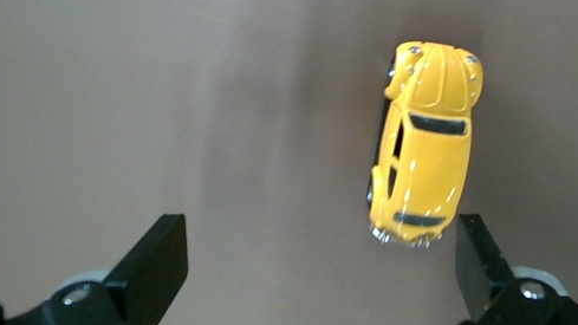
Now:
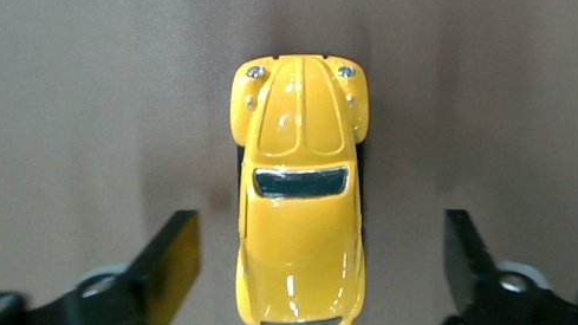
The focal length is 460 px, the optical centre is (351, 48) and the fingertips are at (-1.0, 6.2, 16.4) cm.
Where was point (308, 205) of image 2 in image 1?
[442, 139]
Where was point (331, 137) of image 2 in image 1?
[459, 100]
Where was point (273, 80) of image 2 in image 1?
[426, 58]
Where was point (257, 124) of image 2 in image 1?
[413, 84]
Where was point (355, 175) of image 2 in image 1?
[470, 126]
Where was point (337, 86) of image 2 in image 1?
[466, 68]
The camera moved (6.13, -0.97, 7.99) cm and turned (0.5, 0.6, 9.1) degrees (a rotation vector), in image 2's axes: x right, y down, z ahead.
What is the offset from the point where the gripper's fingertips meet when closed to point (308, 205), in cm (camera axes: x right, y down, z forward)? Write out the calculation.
Match in image 1: (442, 139)
Lens distortion: small
Without the rotation = (442, 139) rotated by (-0.5, -0.6, -9.1) degrees = (451, 128)
Shift in x = 451 - 308 = 143 px
Pixels from centre = 451 - 351 = 100 px
Depth = (focal length × move right - pixels from centre × move ahead) / shift = (460 × 6.13 - 100 × 7.99) / 143 = (2819.8 - 799) / 143 = 2020.8 / 143 = 14.1 cm
Right of the camera = (x - centre x) × depth / focal length = (308 - 351) × 14.1 / 460 = -1.3 cm
Down from the camera = (y - centre y) × depth / focal length = (205 - 48) × 14.1 / 460 = 4.8 cm
Offset = (right, down, depth) - fingertips = (-1.3, 4.8, 14.1) - (-1.0, 6.2, 16.4) = (-0.3, -1.4, -2.3) cm
Is that point where the fingertips would close? maybe
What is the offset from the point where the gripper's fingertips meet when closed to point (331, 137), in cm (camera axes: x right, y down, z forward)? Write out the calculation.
Match in image 1: (459, 100)
Lens distortion: small
Without the rotation = (459, 100) rotated by (-0.5, -0.6, -9.1) degrees = (461, 87)
Shift in x = 461 - 331 = 130 px
Pixels from centre = 461 - 351 = 110 px
Depth = (focal length × move right - pixels from centre × move ahead) / shift = (460 × 6.13 - 110 × 7.99) / 130 = (2819.8 - 878.9) / 130 = 1940.9 / 130 = 14.9 cm
Right of the camera = (x - centre x) × depth / focal length = (331 - 351) × 14.9 / 460 = -0.6 cm
Down from the camera = (y - centre y) × depth / focal length = (137 - 48) × 14.9 / 460 = 2.9 cm
Offset = (right, down, depth) - fingertips = (-0.6, 2.9, 14.9) - (-1.0, 6.2, 16.4) = (0.4, -3.3, -1.5) cm
Is that point where the fingertips would close? no
